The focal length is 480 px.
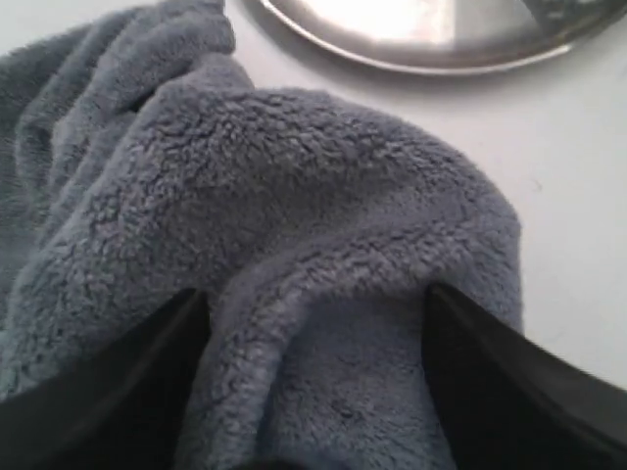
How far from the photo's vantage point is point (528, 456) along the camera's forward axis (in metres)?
0.069

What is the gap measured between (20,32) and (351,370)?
0.271 m

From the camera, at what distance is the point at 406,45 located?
0.256 m

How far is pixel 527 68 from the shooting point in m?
0.255

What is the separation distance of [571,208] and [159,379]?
0.737ft

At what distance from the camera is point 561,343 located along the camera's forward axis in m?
0.236

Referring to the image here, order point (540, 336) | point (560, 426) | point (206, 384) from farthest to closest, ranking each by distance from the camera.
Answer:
point (540, 336) > point (206, 384) > point (560, 426)

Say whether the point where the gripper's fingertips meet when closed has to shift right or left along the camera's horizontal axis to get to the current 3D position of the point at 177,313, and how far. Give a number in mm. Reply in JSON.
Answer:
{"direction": "left", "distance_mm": 29}

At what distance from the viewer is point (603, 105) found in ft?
0.818

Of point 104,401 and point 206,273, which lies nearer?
point 104,401

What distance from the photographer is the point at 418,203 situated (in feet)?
0.392

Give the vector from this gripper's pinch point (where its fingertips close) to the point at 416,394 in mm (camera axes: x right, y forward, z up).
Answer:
(26, 7, -15)

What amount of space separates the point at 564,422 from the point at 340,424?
7.3 centimetres

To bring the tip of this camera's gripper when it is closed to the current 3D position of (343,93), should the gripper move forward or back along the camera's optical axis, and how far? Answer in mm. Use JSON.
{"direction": "forward", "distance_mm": 141}

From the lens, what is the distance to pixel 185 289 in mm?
118

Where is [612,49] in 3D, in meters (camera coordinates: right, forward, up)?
(0.157, 0.254, 0.085)

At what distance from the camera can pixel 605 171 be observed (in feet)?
0.802

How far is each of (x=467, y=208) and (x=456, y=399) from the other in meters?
0.045

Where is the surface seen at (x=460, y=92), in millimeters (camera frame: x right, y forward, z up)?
(78, 255, 63)

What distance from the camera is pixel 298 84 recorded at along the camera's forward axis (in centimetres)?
26.3

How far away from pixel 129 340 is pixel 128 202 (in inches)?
1.40

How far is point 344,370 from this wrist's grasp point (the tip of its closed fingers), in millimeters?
13

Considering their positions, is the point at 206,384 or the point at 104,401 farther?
the point at 206,384

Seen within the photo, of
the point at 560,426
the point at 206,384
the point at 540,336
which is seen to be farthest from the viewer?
the point at 540,336

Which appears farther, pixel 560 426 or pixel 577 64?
pixel 577 64

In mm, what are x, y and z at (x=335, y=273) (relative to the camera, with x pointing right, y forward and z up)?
(6, 115, -14)

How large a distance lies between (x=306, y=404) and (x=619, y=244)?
0.195m
